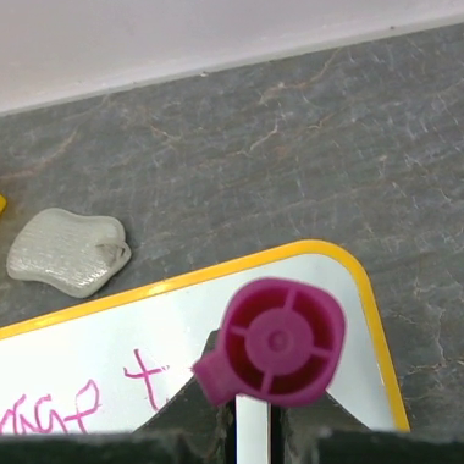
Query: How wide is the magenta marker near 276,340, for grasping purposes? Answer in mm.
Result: ~19 mm
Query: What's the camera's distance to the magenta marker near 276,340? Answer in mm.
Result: ~70 mm
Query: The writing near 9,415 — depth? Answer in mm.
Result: ~248 mm
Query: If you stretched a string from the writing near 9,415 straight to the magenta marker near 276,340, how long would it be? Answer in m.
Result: ~0.230 m
